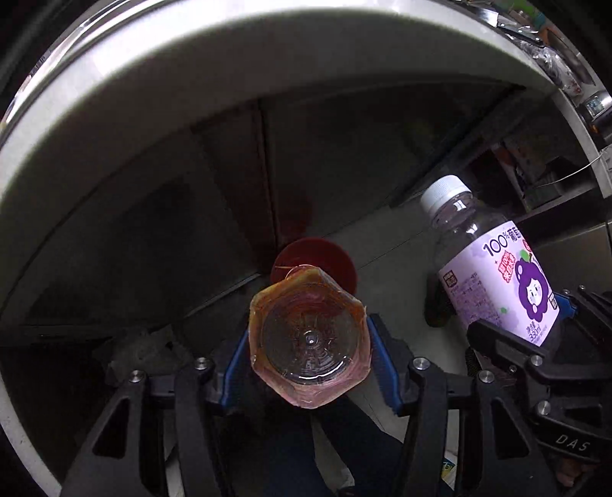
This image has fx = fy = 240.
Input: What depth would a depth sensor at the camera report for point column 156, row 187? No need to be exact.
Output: 5 inches
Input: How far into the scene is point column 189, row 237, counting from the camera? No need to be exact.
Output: 10 inches
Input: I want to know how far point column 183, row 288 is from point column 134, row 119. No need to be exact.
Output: 17 inches
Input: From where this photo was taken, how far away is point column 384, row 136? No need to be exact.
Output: 10 inches
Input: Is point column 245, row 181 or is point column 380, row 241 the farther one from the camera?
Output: point column 380, row 241
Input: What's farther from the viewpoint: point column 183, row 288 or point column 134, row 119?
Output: point column 183, row 288
